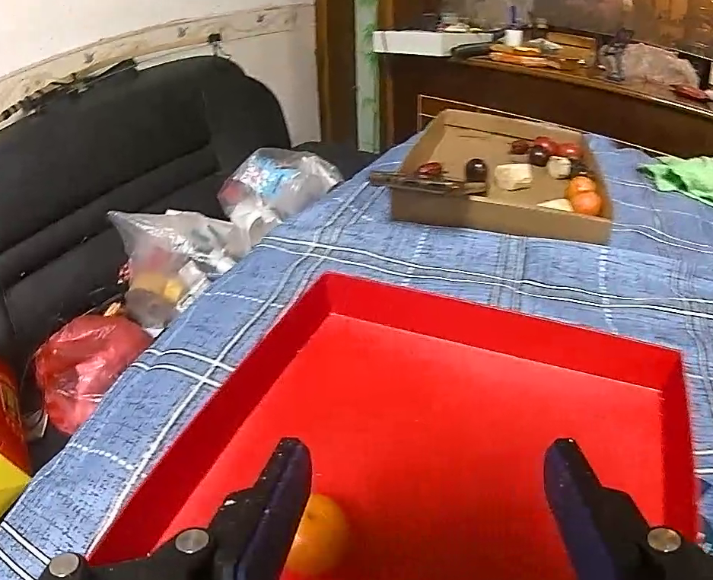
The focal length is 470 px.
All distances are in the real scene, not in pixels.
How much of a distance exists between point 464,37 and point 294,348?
38.99 inches

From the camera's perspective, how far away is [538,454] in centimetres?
21.9

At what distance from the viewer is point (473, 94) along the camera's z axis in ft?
3.31

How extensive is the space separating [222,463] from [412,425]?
0.10 metres

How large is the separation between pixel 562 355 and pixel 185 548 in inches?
9.70

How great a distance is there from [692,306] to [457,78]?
88.3 cm

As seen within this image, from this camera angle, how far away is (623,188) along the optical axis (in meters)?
0.52

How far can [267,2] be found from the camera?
1.34 metres

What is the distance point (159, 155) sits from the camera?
103.2 centimetres

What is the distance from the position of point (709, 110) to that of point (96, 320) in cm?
117.2

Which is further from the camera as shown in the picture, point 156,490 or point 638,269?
point 638,269

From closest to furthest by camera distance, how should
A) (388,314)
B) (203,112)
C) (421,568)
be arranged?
1. (421,568)
2. (388,314)
3. (203,112)

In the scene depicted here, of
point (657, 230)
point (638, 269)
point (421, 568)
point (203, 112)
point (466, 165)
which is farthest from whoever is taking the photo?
point (203, 112)

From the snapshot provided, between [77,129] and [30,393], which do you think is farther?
[77,129]

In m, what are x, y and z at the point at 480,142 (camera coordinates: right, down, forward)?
(0.169, -0.210, 0.622)

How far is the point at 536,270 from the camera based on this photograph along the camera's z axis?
14.14 inches

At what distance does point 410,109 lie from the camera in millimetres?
1193

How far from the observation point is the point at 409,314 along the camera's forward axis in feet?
0.98

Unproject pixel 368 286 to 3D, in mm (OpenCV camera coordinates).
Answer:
(8, -2, 302)

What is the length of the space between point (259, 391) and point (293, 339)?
0.137 ft

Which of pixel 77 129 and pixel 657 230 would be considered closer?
pixel 657 230

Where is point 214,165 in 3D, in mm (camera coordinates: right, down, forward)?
(-368, -318, 1135)

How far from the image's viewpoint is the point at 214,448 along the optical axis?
22.7 cm
